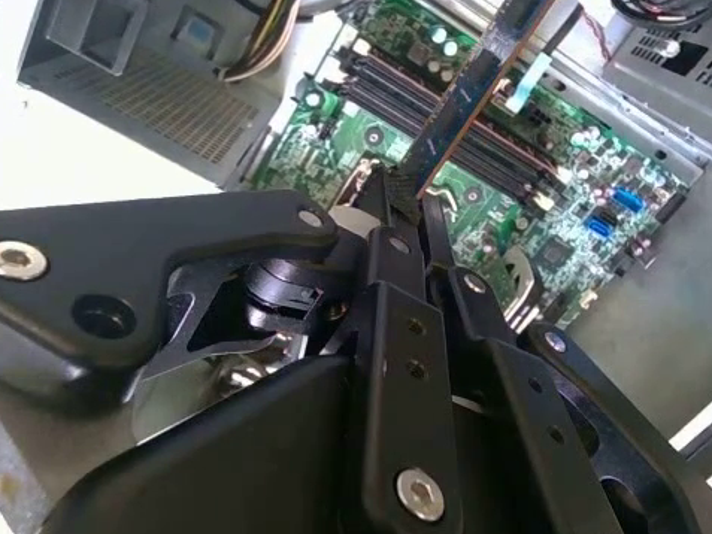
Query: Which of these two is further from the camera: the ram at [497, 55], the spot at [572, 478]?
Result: ram at [497, 55]
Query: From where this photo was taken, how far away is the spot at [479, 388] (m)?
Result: 0.095
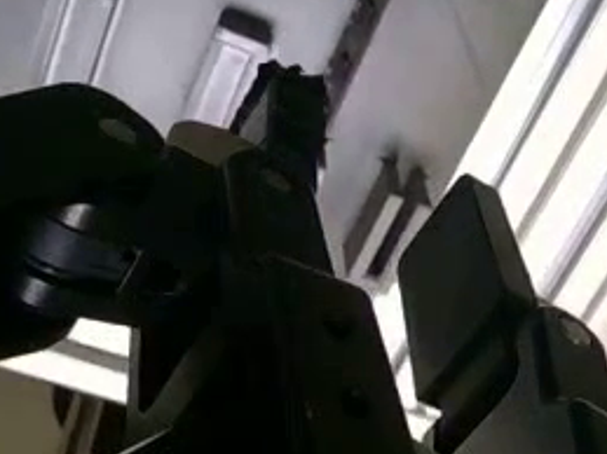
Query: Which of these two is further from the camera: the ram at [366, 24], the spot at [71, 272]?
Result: ram at [366, 24]
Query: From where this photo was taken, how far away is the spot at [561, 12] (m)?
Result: 0.286
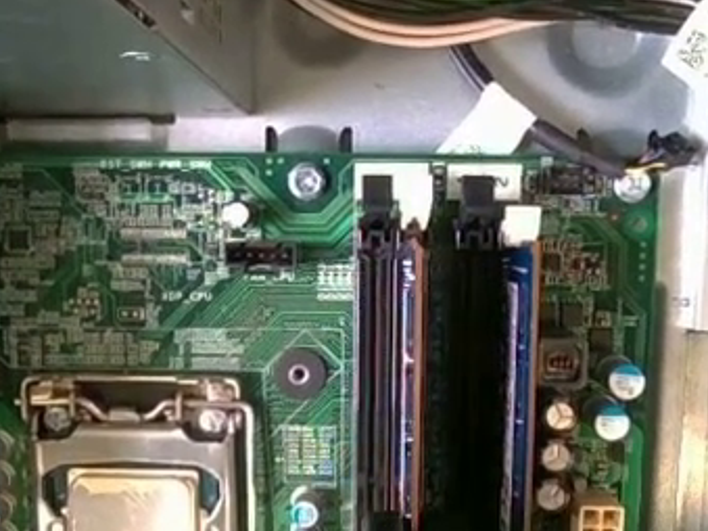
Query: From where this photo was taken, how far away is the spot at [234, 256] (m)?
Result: 0.184
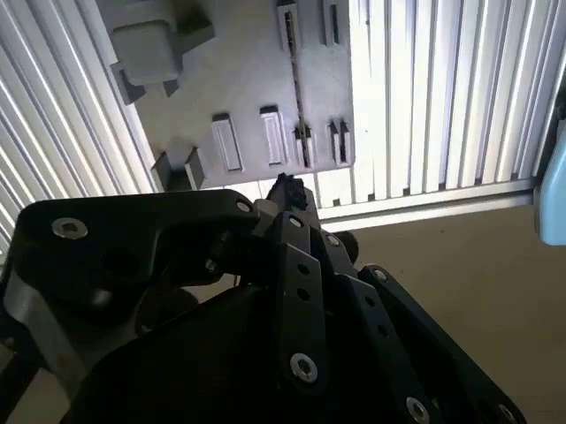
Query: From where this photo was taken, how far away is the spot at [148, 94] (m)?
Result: 0.327
